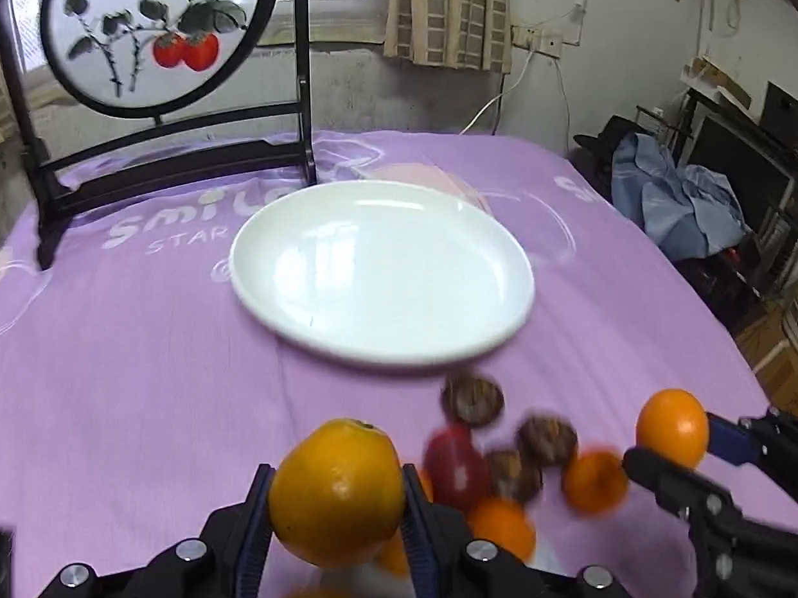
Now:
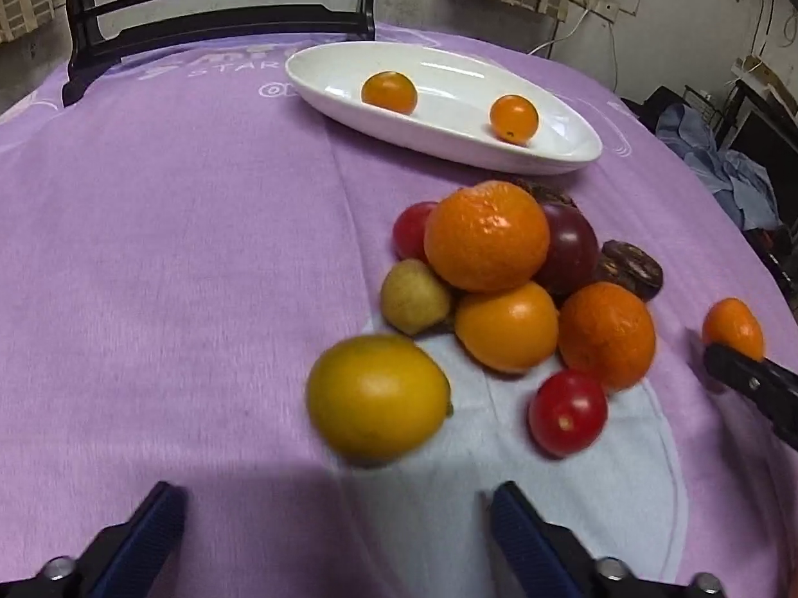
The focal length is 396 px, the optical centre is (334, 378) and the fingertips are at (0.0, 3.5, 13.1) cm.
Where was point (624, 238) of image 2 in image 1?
[549, 393]
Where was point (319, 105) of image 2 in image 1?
[260, 320]
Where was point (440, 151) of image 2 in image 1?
[367, 368]
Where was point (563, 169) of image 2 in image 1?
[483, 349]
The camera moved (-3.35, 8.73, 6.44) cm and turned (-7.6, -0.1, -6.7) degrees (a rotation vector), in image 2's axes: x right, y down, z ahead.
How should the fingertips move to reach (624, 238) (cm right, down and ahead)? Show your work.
Match in image 1: (549, 393)
Lens distortion: too large to triangulate
Depth by eye: about 20.4 cm
Right of the camera: about 19.8 cm
Down from the camera: about -9.6 cm
Offset = (right, down, depth) - fingertips = (19.8, -9.6, 20.4) - (0.0, 3.5, 13.1) = (19.8, -13.1, 7.3) cm
Is that point where the fingertips would close? no
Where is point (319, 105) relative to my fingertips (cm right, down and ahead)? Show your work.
Match in image 1: (260, 320)
Lens distortion: too large to triangulate
Depth by eye: about 20.2 cm
Right of the camera: about -0.9 cm
Down from the camera: about -16.9 cm
Offset = (right, down, depth) - fingertips = (-0.9, -16.9, 20.2) - (0.0, 3.5, 13.1) = (-0.9, -20.4, 7.1) cm
Is that point where the fingertips would close? no
